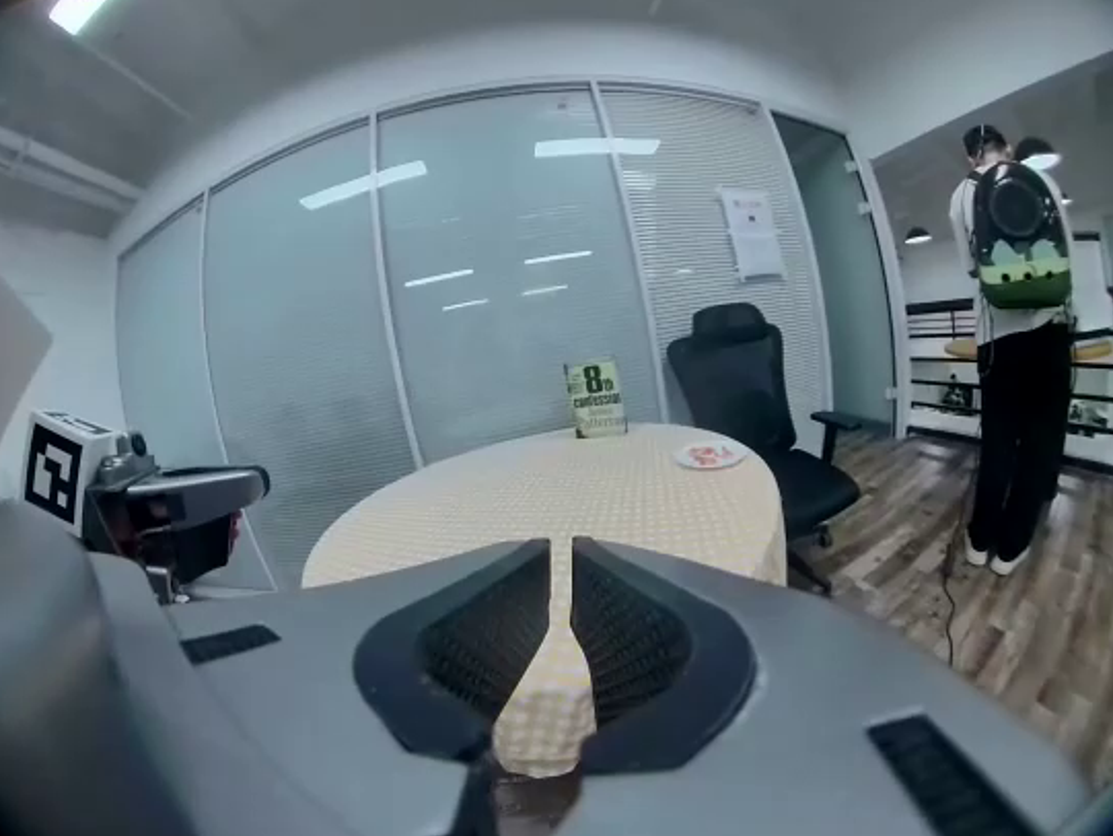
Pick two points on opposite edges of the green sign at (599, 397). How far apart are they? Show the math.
Physical span: about 15.9 cm
Endpoints: (571, 403), (619, 394)
Span in the image = sqrt((619 - 571)^2 + (403 - 394)^2) = 49 px
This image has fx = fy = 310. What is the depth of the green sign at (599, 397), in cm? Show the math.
Depth = focal length * physical span / span in the image = 310 * 15.9 / 49 = 100.6 cm
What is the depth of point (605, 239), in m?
1.282
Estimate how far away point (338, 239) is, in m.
1.129
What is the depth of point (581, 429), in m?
1.014
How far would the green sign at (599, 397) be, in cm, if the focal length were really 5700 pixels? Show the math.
Depth = focal length * physical span / span in the image = 5700 * 15.9 / 49 = 1849.6 cm
